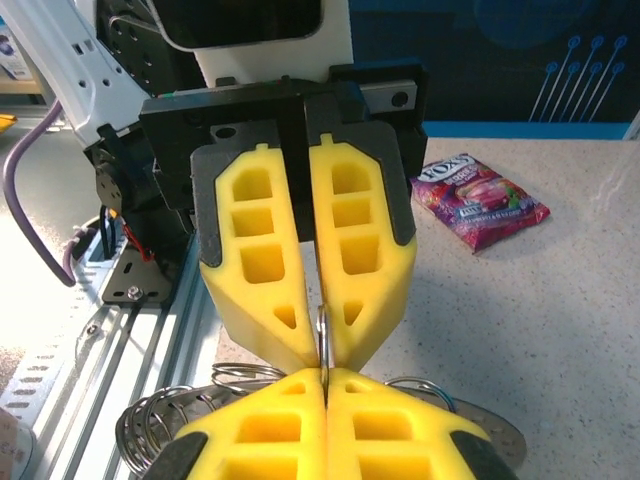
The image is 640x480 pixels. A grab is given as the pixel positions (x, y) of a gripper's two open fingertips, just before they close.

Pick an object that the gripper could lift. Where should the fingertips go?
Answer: [[423, 405], [427, 376]]

